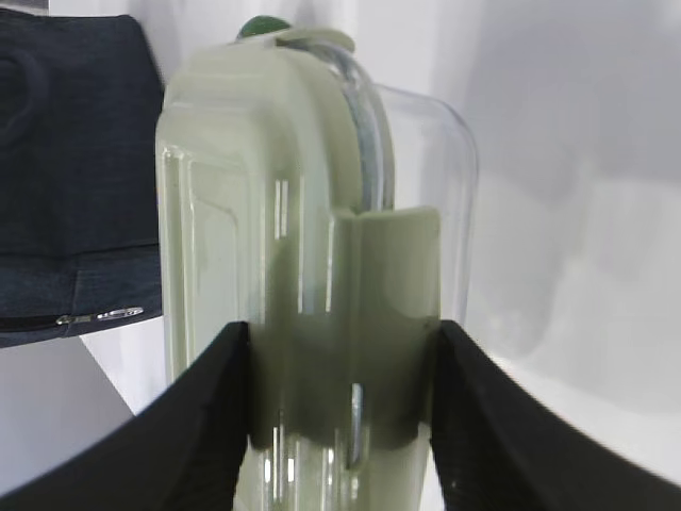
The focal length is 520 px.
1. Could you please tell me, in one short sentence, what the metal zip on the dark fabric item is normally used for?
It is used to open and close the fabric item.
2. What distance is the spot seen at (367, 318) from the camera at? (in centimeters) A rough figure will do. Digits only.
9
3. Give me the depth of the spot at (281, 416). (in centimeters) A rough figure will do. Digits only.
10
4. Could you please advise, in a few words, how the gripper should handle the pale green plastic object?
Grip it gently but firmly.
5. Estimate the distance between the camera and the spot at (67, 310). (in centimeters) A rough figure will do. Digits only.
34
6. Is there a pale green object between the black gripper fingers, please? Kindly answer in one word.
Yes
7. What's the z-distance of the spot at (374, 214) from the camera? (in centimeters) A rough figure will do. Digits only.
9
